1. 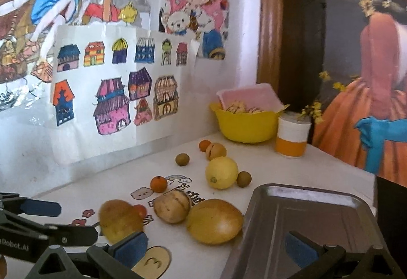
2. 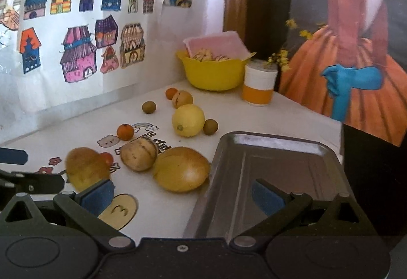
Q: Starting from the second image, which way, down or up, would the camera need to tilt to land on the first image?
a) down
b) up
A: b
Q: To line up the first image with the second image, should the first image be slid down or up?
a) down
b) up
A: b
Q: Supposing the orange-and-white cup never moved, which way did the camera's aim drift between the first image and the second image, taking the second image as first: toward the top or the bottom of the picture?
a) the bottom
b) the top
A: b
